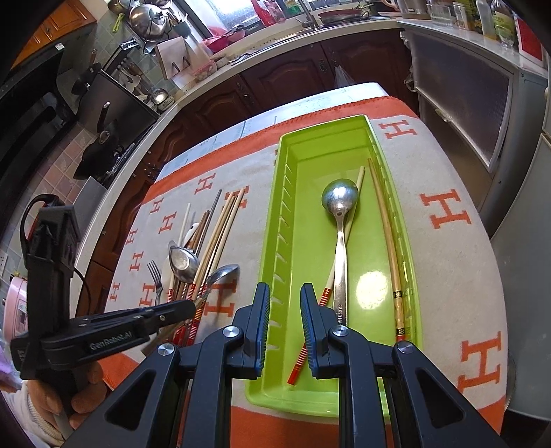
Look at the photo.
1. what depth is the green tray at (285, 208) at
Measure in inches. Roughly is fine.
9
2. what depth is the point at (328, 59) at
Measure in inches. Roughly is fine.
27
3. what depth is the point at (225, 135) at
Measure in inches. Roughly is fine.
20
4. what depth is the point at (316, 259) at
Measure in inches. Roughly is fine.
8
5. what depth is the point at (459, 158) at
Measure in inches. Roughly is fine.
21
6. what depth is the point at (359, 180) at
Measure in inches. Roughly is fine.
9
